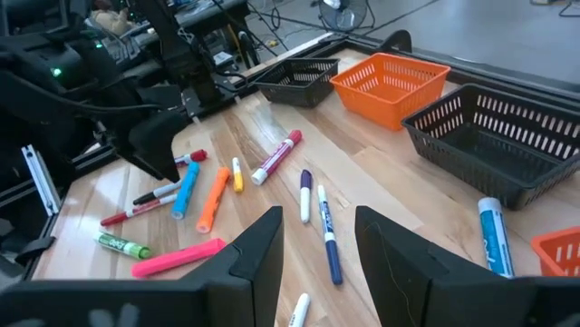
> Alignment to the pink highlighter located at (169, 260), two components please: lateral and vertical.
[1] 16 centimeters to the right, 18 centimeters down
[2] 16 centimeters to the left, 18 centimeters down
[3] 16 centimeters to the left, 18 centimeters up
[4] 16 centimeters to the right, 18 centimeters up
2
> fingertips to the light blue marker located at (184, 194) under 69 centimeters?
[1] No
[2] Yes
2
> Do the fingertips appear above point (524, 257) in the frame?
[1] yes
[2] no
1
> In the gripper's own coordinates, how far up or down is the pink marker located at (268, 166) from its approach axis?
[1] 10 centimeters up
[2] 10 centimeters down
2
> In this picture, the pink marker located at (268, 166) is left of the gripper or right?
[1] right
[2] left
2
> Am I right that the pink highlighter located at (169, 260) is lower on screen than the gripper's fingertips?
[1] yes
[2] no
1
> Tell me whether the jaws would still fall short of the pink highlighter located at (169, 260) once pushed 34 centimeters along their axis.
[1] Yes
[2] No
2
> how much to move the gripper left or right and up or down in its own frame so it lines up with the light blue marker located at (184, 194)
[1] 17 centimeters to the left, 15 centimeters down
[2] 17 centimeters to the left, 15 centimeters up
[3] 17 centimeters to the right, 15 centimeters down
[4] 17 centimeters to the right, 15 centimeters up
1
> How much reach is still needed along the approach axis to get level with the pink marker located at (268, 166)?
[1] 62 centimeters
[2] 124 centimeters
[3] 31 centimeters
3
